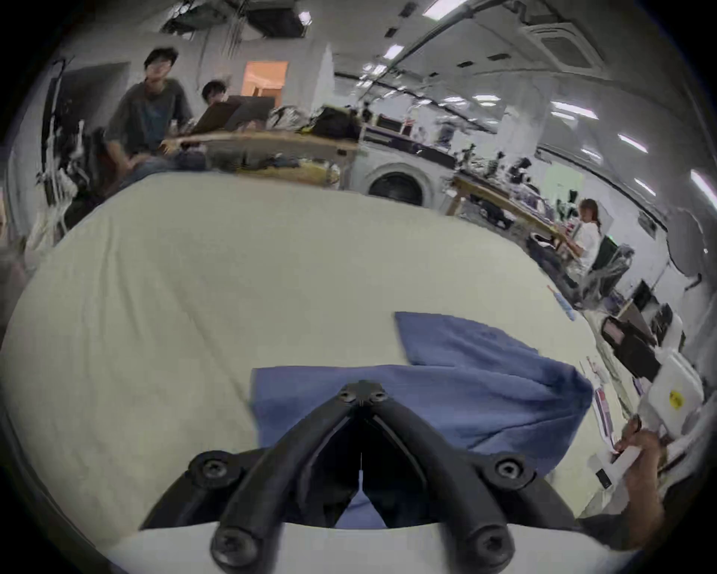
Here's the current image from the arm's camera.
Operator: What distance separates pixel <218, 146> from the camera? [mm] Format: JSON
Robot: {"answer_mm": 849}
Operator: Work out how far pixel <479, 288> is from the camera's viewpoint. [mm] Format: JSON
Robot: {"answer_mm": 492}
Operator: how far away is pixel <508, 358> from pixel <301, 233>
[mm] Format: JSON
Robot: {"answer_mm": 510}
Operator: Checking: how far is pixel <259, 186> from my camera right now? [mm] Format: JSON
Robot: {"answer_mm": 673}
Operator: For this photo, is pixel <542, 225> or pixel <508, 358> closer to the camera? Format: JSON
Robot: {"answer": "pixel <508, 358>"}
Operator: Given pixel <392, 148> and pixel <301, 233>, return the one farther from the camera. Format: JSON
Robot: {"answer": "pixel <392, 148>"}
